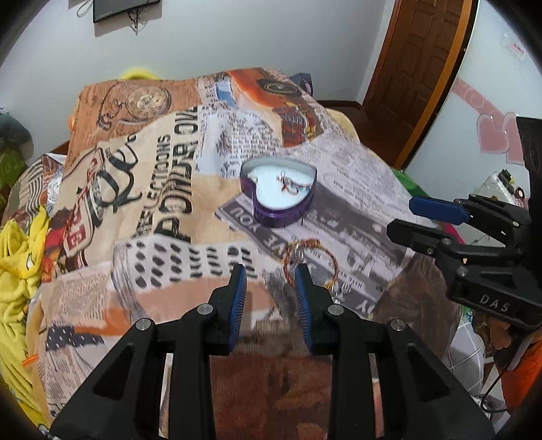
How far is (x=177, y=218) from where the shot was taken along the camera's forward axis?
19.7cm

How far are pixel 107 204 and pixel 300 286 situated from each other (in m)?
0.27

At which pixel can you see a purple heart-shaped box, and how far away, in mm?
(280, 216), 229 mm

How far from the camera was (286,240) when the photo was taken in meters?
0.23

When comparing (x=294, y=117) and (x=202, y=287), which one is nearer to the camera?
(x=202, y=287)

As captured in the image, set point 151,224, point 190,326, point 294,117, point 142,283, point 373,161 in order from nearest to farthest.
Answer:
1. point 190,326
2. point 142,283
3. point 151,224
4. point 373,161
5. point 294,117

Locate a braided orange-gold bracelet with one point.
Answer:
[330, 259]

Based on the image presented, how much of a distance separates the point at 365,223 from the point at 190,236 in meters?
0.21

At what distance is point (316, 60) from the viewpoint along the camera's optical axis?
51.46 inches

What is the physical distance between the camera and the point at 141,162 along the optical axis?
26.6cm

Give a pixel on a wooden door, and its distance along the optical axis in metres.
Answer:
(416,68), 1.082 metres

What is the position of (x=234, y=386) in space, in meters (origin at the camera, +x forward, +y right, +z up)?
(0.113, -0.027, -0.122)

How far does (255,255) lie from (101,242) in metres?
0.19

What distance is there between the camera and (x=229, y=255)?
0.20 m

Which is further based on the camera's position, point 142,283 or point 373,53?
point 373,53

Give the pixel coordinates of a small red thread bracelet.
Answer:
[288,182]

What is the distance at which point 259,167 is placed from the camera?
275 millimetres

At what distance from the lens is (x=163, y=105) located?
1.393 feet

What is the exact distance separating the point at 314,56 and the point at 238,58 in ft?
2.09

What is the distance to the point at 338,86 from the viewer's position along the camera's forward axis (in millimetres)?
1629

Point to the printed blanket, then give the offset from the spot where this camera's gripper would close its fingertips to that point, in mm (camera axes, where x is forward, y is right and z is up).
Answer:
[152, 189], offset (106, -154, 72)

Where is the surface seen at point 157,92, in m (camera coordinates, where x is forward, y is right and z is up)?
(0.422, -0.305, 0.337)
